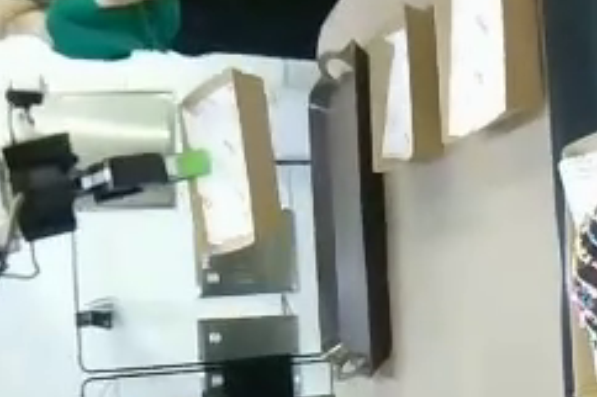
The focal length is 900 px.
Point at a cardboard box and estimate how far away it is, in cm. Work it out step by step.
Pixel: (235, 205)
Edges: (218, 76), (241, 247)
Size in the image = √((241 − 218)² + (247 − 76)²) = 173 px
Actual size ≈ 14.9 cm
Distance = focal length × actual size ÷ size in the image = 900 × 14.9 ÷ 173 = 77.5 cm
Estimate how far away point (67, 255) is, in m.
4.28
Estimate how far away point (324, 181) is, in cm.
122.0
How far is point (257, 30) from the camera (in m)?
2.89
